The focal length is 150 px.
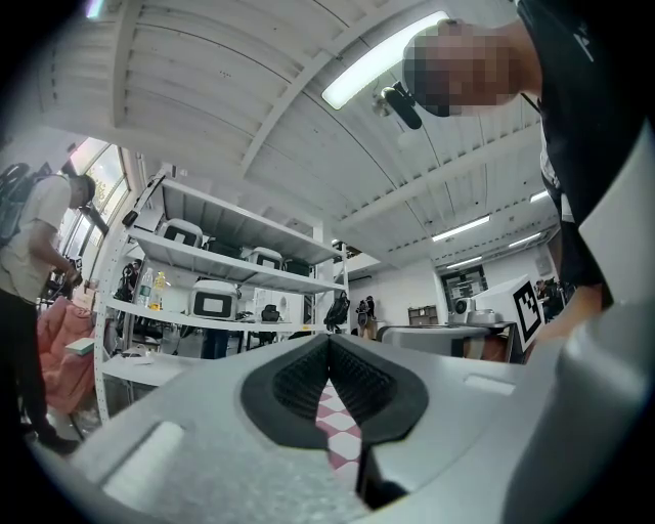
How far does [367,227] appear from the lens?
3366 mm

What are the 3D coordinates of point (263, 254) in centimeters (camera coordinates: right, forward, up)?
(-59.4, 139.3, 5.3)

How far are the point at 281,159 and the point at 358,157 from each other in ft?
3.434

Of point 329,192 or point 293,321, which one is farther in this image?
point 293,321

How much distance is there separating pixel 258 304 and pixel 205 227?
16.423 feet

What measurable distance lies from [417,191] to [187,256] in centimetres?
291.2

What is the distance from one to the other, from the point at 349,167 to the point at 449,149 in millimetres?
1469

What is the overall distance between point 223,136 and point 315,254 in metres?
1.968

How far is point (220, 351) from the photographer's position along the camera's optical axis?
1.645m

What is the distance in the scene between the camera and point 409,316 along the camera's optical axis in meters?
4.426

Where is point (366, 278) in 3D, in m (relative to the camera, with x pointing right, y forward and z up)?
(1.526, 5.725, -0.722)

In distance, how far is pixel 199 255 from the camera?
87.4 cm

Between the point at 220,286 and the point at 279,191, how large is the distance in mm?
1858

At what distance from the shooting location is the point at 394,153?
173.8 cm

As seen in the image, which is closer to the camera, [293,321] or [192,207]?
[192,207]

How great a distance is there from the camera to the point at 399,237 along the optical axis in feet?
12.253

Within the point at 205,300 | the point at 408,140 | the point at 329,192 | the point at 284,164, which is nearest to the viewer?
the point at 205,300

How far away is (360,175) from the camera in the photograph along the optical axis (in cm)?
214.8

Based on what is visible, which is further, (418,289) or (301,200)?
(418,289)

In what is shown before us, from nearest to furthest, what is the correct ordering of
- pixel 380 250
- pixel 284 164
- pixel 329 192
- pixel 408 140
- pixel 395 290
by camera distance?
pixel 408 140 → pixel 284 164 → pixel 329 192 → pixel 380 250 → pixel 395 290

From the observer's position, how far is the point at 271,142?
5.294ft

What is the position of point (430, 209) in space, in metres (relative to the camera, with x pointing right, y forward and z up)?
(2.069, 2.668, 1.013)

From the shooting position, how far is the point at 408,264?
4999mm
